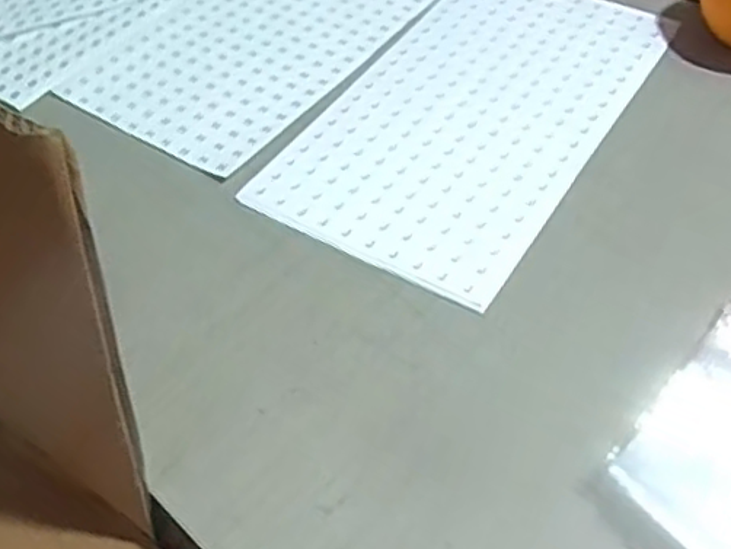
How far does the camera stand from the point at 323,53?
1.513 feet

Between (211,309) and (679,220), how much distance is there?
209 millimetres

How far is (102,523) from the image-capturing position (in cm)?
32.6

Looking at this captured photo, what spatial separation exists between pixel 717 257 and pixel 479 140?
0.387 feet

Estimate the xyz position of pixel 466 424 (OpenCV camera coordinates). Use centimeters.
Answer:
(3.7, 5.5, 31.5)

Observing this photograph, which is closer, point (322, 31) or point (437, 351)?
point (437, 351)

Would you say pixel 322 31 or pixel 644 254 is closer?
pixel 644 254

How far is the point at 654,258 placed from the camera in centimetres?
37.0

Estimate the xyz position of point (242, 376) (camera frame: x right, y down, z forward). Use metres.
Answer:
(-0.048, 0.040, 0.330)

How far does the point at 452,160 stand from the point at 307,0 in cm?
15.6

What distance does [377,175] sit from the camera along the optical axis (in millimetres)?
398

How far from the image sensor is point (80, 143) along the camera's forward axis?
16.53 inches

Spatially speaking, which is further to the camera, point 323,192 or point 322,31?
point 322,31

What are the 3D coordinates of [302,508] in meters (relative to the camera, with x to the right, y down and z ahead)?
(-0.022, 0.080, 0.293)

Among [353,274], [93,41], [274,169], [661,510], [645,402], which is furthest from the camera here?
[93,41]

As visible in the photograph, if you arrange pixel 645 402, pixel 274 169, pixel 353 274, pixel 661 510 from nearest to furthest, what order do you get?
pixel 661 510 < pixel 645 402 < pixel 353 274 < pixel 274 169

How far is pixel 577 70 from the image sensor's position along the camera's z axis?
0.45 meters

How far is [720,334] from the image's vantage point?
1.087ft

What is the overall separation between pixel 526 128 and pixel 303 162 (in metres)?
0.11

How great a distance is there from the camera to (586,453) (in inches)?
12.17

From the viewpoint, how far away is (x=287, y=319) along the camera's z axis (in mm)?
348

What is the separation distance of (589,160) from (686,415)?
0.448 feet

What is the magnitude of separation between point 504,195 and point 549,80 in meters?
0.09
